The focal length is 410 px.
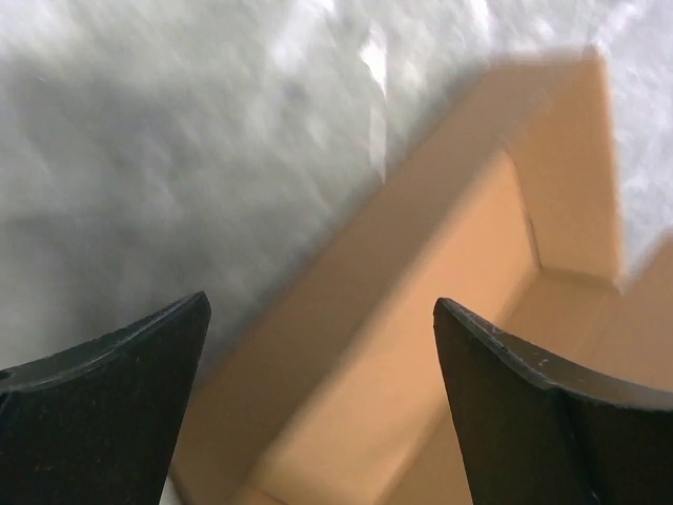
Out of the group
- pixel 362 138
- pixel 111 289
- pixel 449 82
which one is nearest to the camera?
pixel 111 289

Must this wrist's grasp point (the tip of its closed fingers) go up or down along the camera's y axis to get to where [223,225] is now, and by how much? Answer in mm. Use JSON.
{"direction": "up", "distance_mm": 30}

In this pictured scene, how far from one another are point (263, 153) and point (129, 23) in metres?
0.064

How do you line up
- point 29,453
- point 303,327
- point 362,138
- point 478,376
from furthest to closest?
point 362,138 → point 303,327 → point 478,376 → point 29,453

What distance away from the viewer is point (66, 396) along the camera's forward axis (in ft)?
0.238

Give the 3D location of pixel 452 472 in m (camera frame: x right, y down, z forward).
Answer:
(0.080, 0.148, 0.278)

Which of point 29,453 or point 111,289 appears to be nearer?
point 29,453

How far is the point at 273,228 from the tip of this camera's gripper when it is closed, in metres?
0.051

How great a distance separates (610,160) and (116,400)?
0.258m

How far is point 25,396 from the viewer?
2.49 inches

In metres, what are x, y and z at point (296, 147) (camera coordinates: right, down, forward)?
(-0.017, -0.048, 0.183)

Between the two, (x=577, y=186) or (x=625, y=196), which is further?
(x=625, y=196)

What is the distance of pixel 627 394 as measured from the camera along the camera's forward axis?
6.5cm

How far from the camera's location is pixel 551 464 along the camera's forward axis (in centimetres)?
6.7

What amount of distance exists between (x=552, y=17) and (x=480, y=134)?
16.0 centimetres

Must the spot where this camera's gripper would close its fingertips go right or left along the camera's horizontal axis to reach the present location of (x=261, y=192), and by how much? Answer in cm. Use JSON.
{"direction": "left", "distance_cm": 2.6}

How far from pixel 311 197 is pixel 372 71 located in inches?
2.73

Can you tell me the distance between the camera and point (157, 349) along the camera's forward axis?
10.8 centimetres

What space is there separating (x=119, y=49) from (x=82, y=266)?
0.241ft

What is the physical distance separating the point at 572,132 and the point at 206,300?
21.1cm

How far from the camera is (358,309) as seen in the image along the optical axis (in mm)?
163

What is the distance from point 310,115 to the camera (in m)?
0.184

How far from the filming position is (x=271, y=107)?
0.171m

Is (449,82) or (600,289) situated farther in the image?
(600,289)

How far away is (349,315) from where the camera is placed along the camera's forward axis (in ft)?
0.537

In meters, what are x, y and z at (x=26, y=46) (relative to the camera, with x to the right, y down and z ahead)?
(-0.090, -0.061, 0.120)

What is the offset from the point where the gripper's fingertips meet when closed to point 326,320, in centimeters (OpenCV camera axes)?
(0.2, 0.9, 1.8)
